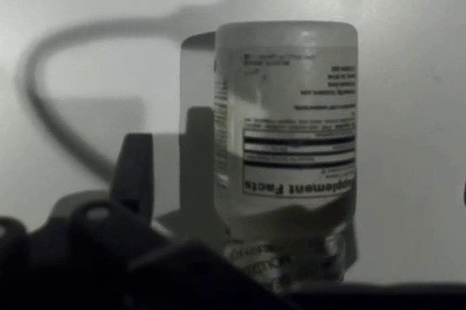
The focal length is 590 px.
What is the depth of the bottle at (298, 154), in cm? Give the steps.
True size ≈ 4.5 cm
Edges: (214, 154), (356, 154)
Size in pixels = 356 − 214 = 142 px
Depth = focal length × true size ÷ size in pixels = 590 × 4.5 ÷ 142 = 18.7 cm
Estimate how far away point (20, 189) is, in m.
0.215
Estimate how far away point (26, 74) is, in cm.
21.3
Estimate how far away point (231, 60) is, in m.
0.183
